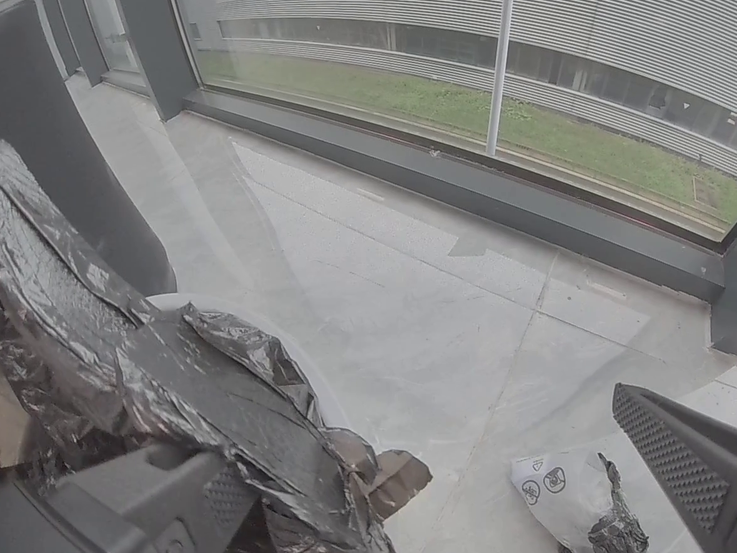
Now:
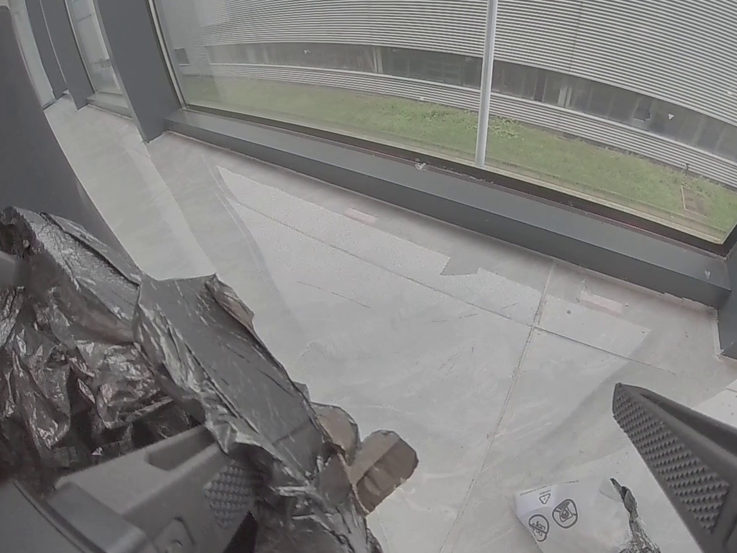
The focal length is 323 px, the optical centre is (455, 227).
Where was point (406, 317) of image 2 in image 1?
[419, 296]
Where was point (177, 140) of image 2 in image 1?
[195, 119]
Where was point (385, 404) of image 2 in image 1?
[397, 376]
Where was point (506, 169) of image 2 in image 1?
[518, 156]
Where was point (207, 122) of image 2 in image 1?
[225, 102]
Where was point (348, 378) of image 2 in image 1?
[364, 351]
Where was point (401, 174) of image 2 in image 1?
[416, 161]
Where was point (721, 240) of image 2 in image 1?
[719, 239]
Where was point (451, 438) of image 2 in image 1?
[456, 409]
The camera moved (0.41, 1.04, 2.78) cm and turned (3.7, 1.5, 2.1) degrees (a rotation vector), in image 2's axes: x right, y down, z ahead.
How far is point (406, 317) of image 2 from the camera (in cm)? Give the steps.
In image 1: (419, 296)
Lens distortion: small
Corrected for the turn = (419, 296) rotated by (-3.7, -1.5, -2.1) degrees = (413, 320)
Disparity in x = 413 − 406 = 7 px, too small to triangulate
Depth ≈ 38.7 cm
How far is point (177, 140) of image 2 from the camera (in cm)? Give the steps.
In image 1: (195, 119)
Lens distortion: too large to triangulate
Depth ≈ 70.1 cm
